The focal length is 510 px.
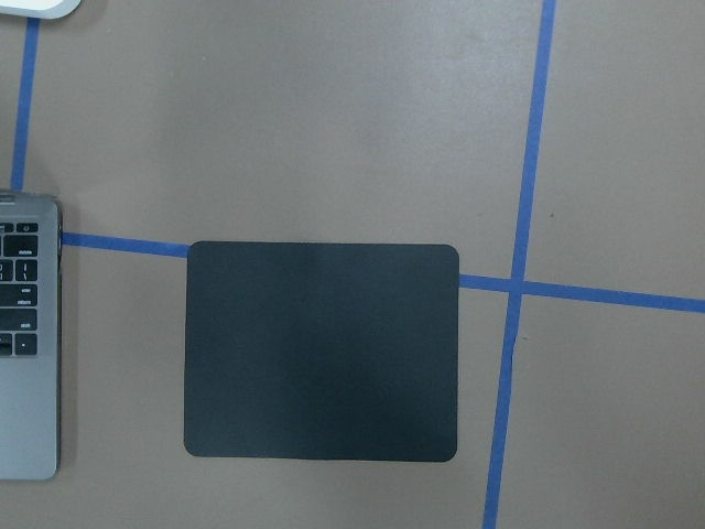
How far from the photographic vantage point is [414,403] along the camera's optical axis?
387 mm

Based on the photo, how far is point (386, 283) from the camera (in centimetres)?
38.9

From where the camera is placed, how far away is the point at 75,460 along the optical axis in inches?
15.45

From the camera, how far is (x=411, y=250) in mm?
389

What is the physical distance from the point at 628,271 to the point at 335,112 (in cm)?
25.5

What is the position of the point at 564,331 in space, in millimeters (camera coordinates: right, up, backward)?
(161, -52, -387)

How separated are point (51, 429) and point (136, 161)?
0.704 feet

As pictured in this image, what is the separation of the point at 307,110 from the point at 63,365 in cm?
27.3

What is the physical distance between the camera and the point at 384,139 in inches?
15.38

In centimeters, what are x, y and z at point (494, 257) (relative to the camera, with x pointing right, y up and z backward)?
(10.8, 0.4, -38.8)

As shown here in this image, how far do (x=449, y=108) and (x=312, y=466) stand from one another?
11.59 inches

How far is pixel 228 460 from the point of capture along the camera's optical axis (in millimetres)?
391

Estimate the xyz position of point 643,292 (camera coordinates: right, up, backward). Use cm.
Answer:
(22.2, -2.3, -38.6)

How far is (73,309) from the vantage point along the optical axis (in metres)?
0.393

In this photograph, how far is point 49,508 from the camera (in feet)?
1.287

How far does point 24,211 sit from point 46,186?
2.4 centimetres

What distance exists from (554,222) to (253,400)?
0.268 metres

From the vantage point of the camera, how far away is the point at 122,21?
1.294ft
